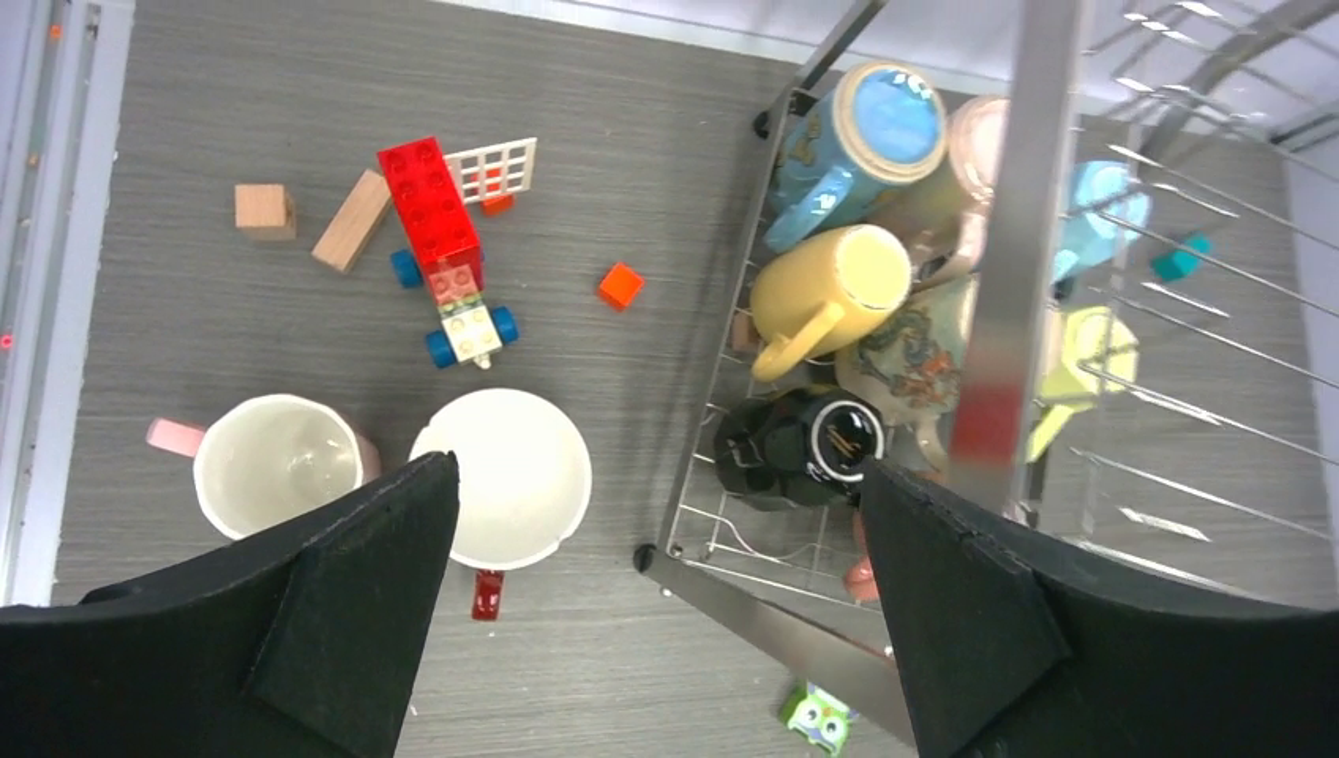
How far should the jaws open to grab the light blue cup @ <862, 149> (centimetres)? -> My estimate is 7.8 centimetres.
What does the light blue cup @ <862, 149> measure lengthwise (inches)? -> My estimate is 5.2 inches.
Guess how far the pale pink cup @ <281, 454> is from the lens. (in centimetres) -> Its depth is about 43.6 centimetres.
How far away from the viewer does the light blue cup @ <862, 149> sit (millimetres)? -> That's 425 millimetres.
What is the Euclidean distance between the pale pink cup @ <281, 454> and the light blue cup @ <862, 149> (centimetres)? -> Straight line: 41.7 centimetres.
